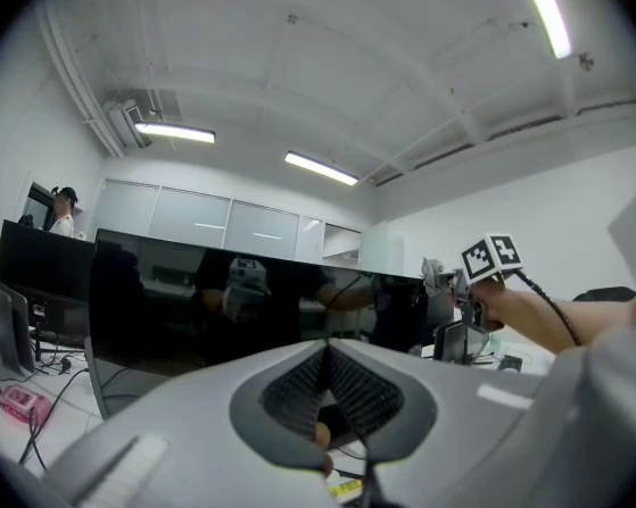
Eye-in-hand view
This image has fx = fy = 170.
Give me the depth of the monitor @ column 181, row 311. Answer: approx. 0.17 m
Is the gap between the camera and the point at column 242, row 167 smaller than 6 m? Write 1 for yes and 0 for no. Answer: 1
how far away is the cloth @ column 432, row 275 from the camera in this shot Answer: approx. 0.35 m
Is the point at column 396, row 240 more than 1 m from where the picture was taken? Write 1 for yes and 0 for no. Answer: 1
What's the length of the vector from the cloth @ column 432, row 275 to the point at column 275, row 223? Answer: approx. 2.72 m
Say which is more distant from the camera: the point at column 380, row 203 or the point at column 249, row 159. Answer: the point at column 380, row 203
From this vantage point, how far off is the point at column 314, row 114? Answer: approx. 2.12 m
